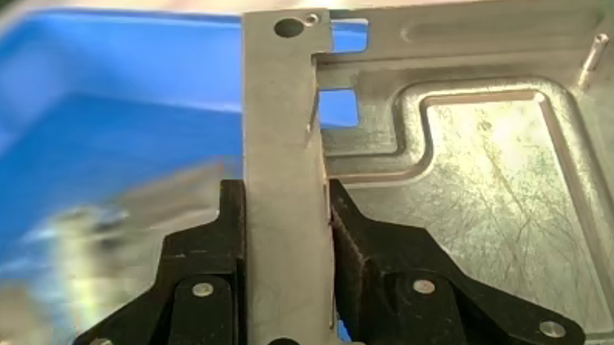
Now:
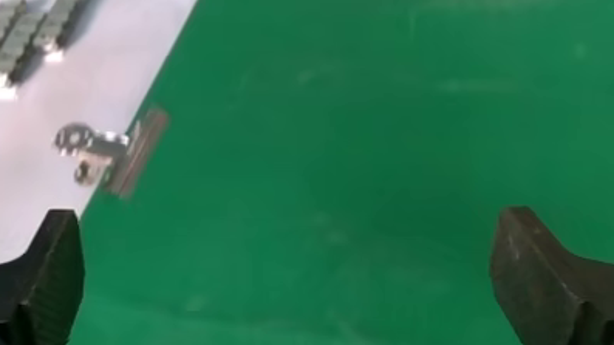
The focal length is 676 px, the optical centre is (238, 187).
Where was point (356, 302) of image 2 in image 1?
out of view
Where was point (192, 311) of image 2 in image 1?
out of view
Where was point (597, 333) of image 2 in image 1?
on the gripper
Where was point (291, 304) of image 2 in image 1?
out of view
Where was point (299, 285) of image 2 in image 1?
out of view
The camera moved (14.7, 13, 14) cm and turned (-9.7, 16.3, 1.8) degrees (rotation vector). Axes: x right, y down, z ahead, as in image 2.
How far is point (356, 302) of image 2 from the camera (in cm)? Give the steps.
In image 1: out of view, so can't triangulate
Depth ≈ 34.3 cm
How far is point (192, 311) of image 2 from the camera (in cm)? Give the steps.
In image 1: out of view, so can't triangulate
Depth ≈ 35.5 cm
